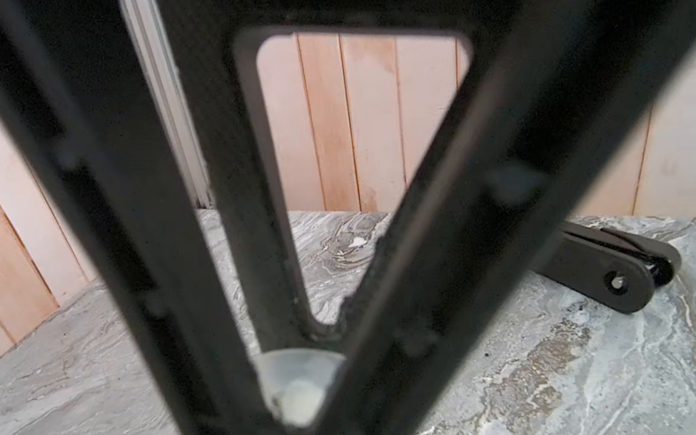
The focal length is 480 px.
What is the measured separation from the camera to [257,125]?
82 millimetres

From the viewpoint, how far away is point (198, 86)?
79 mm

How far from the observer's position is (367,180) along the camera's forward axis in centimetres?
68.2

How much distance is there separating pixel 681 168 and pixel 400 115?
0.994 ft

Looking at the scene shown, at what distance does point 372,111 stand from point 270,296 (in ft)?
1.885

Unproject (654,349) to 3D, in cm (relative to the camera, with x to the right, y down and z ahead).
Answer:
(21.4, 9.0, 35.4)

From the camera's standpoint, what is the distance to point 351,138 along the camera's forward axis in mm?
663

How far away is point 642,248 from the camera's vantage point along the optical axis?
40.4cm

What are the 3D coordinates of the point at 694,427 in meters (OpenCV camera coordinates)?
(0.206, 0.119, 0.297)

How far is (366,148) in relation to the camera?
2.174 ft

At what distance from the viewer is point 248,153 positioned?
8.0 cm

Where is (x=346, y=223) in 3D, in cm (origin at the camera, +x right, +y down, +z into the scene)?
(-0.6, 1.0, 59.0)

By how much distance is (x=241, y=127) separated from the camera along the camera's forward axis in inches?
3.12

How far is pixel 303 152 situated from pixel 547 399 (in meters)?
0.465

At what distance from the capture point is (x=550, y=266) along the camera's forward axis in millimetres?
435
